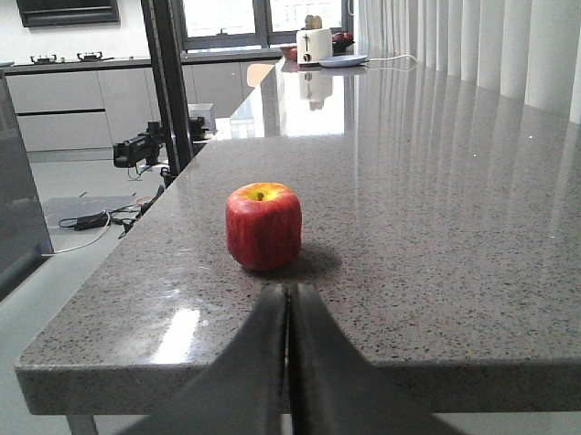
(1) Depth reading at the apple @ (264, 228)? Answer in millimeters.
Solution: 343mm
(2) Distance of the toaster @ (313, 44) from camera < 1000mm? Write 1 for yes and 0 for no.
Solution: 0
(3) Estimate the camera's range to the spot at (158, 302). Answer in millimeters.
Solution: 343mm
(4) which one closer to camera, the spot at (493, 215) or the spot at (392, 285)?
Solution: the spot at (392, 285)
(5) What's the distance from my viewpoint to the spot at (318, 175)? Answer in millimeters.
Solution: 611mm
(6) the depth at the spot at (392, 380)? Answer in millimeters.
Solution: 270mm
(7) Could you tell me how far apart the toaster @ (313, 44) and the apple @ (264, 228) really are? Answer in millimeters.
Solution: 1964mm
